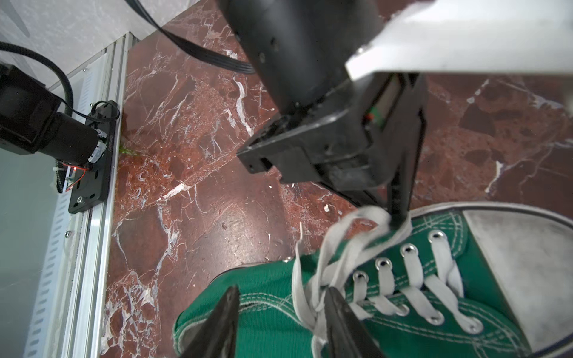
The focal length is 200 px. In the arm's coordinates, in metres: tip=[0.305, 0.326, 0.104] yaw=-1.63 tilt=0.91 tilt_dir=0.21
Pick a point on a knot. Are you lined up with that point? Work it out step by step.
Knot: at (316, 305)
Where the gripper would land if it went straight down: (295, 290)
Gap right in the picture ≈ 0.012 m
Gap up in the picture ≈ -0.007 m
Picture right, in the arm's axes = (cos(yaw), sin(yaw)) = (cos(-1.63), sin(-1.63)) = (-0.059, -0.998)
Picture up, in the arm's axes = (-sin(yaw), cos(yaw)) = (0.998, -0.059)
Move = gap right · picture right + gap up · picture up = 0.012 · (-0.059, -0.998) + (-0.007) · (0.998, -0.059) = (-0.008, -0.012) m
Target = tip + move = (0.305, 0.326) + (-0.008, -0.012) = (0.297, 0.314) m
Length of the move = √((-0.008)² + (-0.012)²) = 0.014 m
Lined up (within 0.02 m)? 0.014 < 0.02, so yes
